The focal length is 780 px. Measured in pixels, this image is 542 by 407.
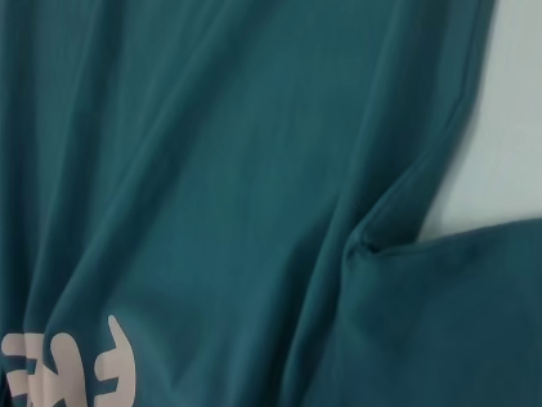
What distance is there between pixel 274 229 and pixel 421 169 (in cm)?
6.6

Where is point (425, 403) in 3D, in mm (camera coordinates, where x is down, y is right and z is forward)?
(57, 44, 227)

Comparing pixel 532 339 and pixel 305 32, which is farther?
pixel 305 32

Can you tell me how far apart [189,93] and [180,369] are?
0.385ft

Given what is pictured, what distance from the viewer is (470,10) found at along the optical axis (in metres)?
0.24

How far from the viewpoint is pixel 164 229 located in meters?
0.34

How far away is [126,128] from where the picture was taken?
0.38m

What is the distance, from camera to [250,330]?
0.914 ft

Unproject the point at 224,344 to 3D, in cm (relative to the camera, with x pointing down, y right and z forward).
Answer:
(5.3, -1.7, 29.4)

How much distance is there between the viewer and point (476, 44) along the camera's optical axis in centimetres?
24.2

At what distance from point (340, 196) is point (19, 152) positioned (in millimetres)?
254

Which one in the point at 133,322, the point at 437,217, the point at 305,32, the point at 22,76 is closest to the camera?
the point at 437,217

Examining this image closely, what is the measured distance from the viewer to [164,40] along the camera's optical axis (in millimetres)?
364

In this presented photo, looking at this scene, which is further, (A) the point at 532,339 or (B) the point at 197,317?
(B) the point at 197,317

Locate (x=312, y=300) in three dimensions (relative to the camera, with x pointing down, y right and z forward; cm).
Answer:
(3.2, 1.4, 25.9)

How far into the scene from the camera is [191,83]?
0.34 m

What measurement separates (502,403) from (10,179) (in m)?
0.32

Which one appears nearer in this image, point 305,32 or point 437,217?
point 437,217

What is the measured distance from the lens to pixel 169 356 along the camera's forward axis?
0.32 metres

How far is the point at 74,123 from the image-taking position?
404mm

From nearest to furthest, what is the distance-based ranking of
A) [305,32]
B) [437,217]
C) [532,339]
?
[532,339], [437,217], [305,32]

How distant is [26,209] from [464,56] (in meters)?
0.28

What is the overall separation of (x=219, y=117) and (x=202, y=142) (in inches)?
0.54
